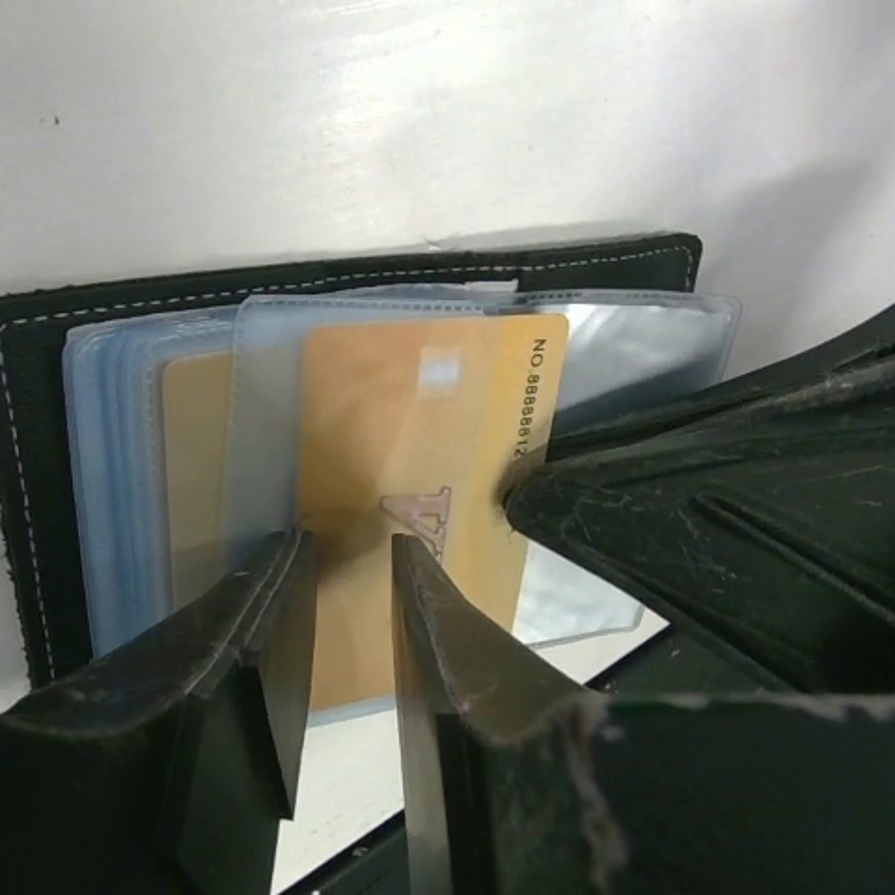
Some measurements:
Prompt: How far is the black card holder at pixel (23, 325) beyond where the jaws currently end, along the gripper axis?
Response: I'd say 0.8 cm.

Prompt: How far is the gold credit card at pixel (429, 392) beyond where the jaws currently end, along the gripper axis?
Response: I'd say 2.3 cm.

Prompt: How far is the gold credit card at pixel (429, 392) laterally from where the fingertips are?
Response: Just about 1.5 cm right.

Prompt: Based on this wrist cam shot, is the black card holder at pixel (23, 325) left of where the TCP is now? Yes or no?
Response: Yes.

